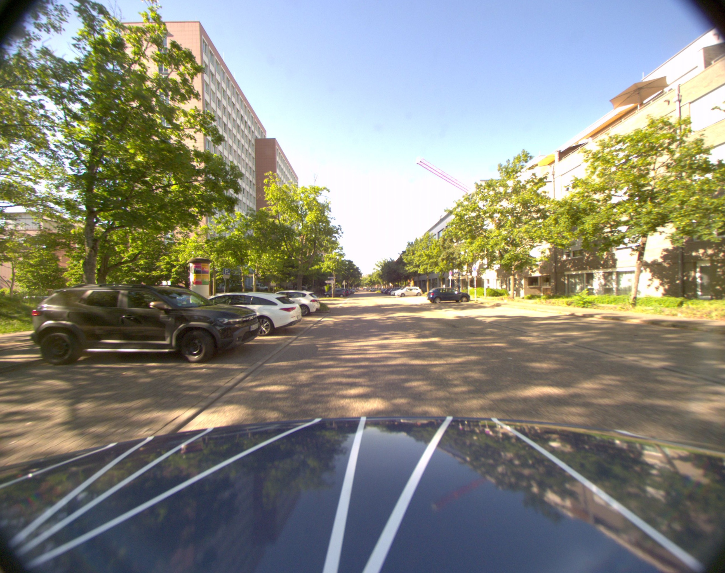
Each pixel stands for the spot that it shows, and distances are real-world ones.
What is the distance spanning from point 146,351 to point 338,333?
5.55 m

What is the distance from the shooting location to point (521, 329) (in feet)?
30.8

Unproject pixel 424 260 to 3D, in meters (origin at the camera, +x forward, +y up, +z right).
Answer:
(37.58, 4.32, 8.95)

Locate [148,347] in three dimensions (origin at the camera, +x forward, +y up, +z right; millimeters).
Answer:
(5152, -1182, -4351)

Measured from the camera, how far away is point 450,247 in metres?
31.9

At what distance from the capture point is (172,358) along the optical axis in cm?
520

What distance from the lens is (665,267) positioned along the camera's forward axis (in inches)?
589

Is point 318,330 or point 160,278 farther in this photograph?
point 160,278

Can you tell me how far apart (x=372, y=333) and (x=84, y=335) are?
23.7 feet

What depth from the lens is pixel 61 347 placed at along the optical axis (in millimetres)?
5017

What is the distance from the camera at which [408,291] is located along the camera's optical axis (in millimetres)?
42184

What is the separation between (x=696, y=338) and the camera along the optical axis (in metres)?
7.07

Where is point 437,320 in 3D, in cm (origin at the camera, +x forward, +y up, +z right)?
(1264, -152, 368)

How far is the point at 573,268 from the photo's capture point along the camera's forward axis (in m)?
21.4

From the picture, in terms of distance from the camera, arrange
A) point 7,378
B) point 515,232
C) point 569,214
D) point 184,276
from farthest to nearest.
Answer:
point 184,276
point 515,232
point 569,214
point 7,378

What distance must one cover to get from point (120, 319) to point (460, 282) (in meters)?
43.1

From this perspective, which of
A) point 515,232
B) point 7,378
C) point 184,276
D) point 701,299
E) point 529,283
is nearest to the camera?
point 7,378

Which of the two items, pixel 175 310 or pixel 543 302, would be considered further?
pixel 543 302

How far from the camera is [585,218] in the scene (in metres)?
12.1

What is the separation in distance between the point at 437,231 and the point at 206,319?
5964 centimetres

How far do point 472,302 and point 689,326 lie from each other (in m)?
14.5

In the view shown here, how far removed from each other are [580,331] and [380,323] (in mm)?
7227

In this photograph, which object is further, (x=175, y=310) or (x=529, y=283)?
(x=529, y=283)
